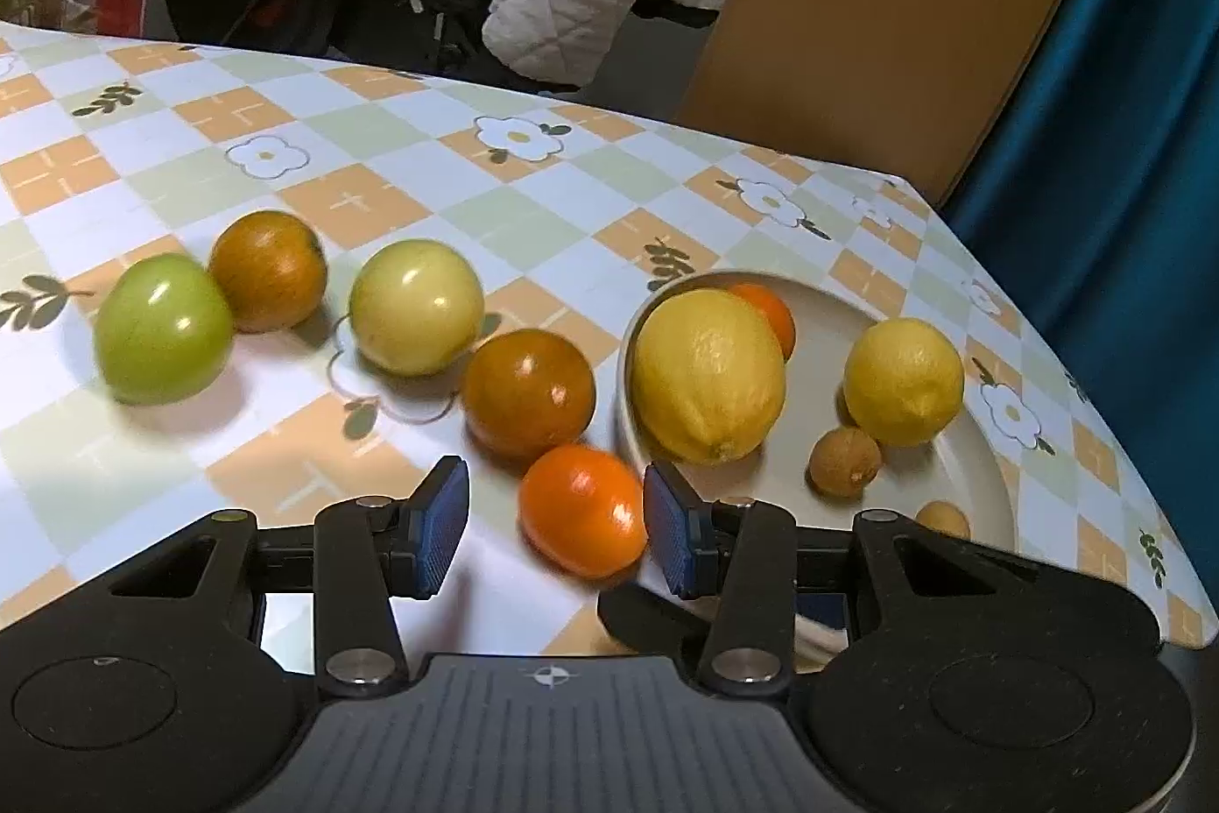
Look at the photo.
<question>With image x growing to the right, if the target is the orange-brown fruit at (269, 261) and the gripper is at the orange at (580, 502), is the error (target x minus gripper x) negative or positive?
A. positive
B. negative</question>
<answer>B</answer>
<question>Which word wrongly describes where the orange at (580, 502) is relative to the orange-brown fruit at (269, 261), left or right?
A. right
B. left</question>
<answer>B</answer>
